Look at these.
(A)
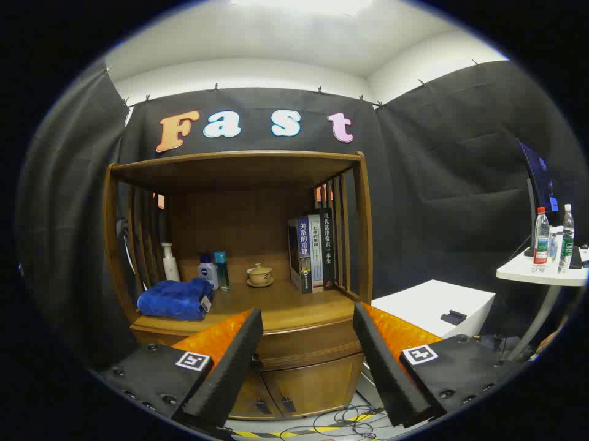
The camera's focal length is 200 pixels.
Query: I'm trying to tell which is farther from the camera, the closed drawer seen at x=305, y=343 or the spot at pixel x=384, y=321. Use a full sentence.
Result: Between the closed drawer seen at x=305, y=343 and the spot at pixel x=384, y=321, the one lying at greater depth is the closed drawer seen at x=305, y=343.
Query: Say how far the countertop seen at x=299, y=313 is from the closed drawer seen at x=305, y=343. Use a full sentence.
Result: The distance separating the countertop seen at x=299, y=313 and the closed drawer seen at x=305, y=343 is roughly 3.5 inches.
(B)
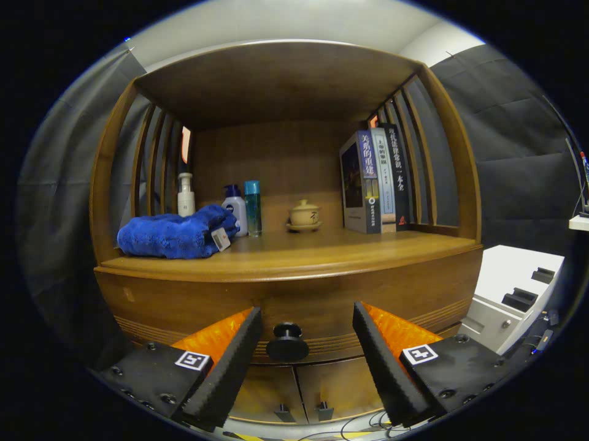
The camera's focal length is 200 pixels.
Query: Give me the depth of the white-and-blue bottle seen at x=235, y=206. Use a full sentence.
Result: The camera sees the white-and-blue bottle seen at x=235, y=206 at a depth of 18.5 inches.
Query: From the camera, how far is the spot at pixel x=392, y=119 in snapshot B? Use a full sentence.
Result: The camera's distance to the spot at pixel x=392, y=119 in snapshot B comes out to 14.9 inches.
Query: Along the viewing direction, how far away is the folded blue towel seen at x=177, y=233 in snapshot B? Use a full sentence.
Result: The range from the camera to the folded blue towel seen at x=177, y=233 in snapshot B is 9.0 inches.
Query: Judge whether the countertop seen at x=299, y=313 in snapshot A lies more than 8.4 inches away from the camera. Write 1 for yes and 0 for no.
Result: 1
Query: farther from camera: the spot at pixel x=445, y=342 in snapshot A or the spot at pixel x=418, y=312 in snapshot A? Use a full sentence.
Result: Between the spot at pixel x=445, y=342 in snapshot A and the spot at pixel x=418, y=312 in snapshot A, the more distant from the lens is the spot at pixel x=418, y=312 in snapshot A.
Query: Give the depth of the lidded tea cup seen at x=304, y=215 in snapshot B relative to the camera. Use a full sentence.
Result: From where the picture was taken, the lidded tea cup seen at x=304, y=215 in snapshot B is about 18.4 inches away.
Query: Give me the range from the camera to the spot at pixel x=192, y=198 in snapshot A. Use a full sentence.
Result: The photo places the spot at pixel x=192, y=198 in snapshot A at a depth of 26.0 inches.
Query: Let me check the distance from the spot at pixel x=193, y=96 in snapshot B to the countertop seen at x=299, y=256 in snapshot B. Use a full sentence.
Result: distance from the spot at pixel x=193, y=96 in snapshot B to the countertop seen at x=299, y=256 in snapshot B is roughly 18.1 inches
